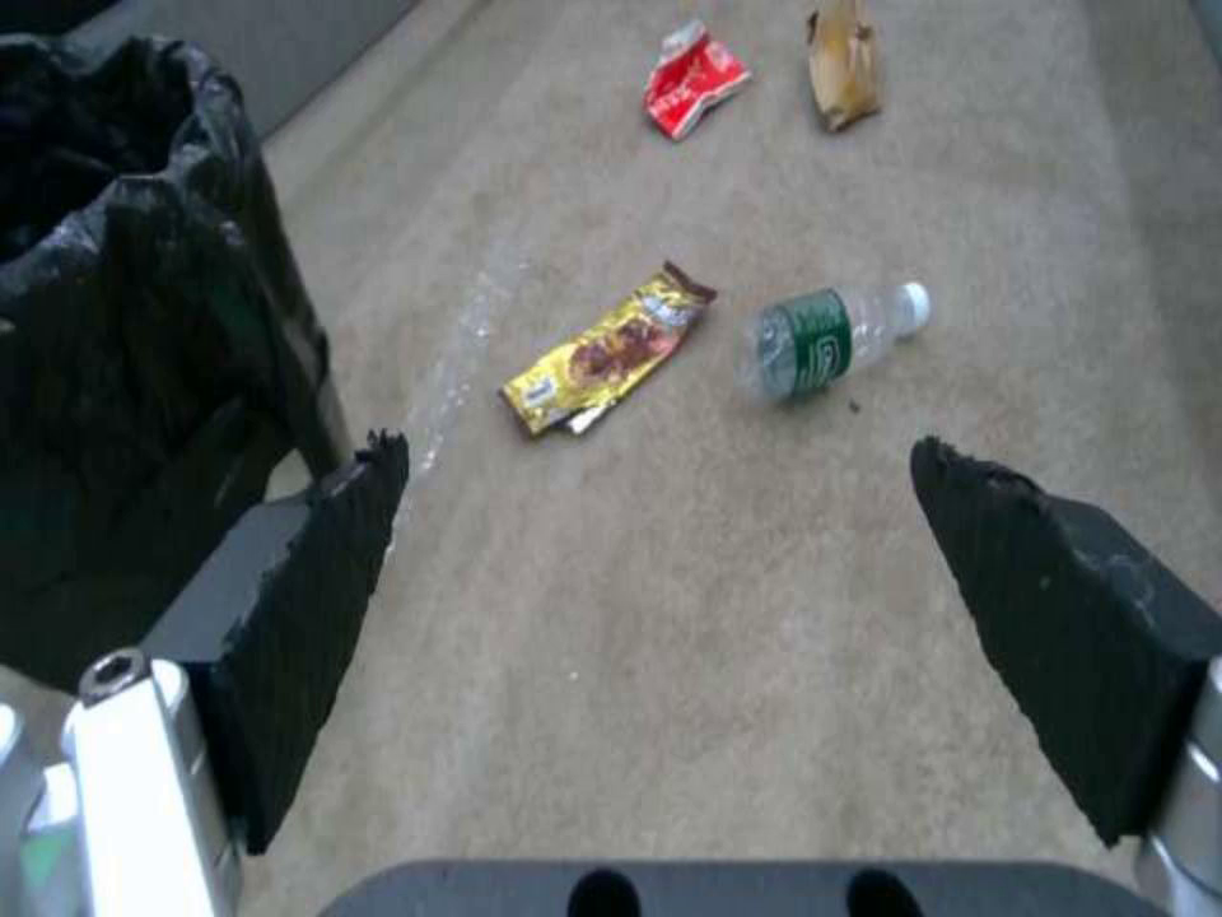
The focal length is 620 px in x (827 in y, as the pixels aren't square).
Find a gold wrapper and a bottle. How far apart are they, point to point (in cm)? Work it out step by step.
Gold wrapper: at (596, 367), depth: about 57.0 cm
Bottle: at (812, 339), depth: about 48.7 cm
Difference in the image plane: about 17.2 cm
Depth difference = 57.0 - 48.7 = 8.3 cm
Straight-line distance = sqrt(difference in the image plane^2 + depth difference^2) = sqrt(17.2^2 + 8.3^2) = 19.1 cm
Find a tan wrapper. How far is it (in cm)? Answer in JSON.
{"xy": [842, 40], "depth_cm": 78.1}
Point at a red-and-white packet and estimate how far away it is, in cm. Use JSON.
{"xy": [698, 74], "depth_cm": 84.1}
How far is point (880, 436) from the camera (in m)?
0.50
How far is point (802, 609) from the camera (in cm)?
43.0
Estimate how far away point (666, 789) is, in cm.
37.8
